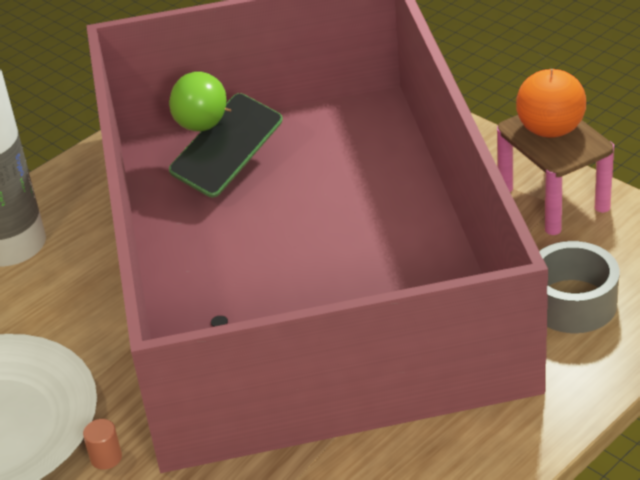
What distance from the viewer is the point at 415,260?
1653 mm

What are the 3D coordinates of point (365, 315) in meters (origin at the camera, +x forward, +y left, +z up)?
(1.364, -0.043, -0.071)

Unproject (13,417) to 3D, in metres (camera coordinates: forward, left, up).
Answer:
(1.516, 0.322, -0.186)

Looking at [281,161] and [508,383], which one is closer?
[508,383]

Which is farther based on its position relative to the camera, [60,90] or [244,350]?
[60,90]

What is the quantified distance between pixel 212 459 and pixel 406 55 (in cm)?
63.8

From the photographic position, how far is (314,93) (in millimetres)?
1908

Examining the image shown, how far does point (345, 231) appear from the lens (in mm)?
1704

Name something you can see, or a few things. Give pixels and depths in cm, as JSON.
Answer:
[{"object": "cylinder", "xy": [102, 444], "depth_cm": 143.0}]

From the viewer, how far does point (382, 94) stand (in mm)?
1916

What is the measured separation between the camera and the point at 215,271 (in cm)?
166.9

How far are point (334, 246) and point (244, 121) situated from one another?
0.219 m

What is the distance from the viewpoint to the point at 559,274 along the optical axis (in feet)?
5.261

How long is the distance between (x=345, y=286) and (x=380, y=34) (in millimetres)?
403

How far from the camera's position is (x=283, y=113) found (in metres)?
1.902

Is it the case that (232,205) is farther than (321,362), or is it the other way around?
(232,205)

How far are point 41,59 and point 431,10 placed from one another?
3.026 feet

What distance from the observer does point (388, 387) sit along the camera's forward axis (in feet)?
4.692
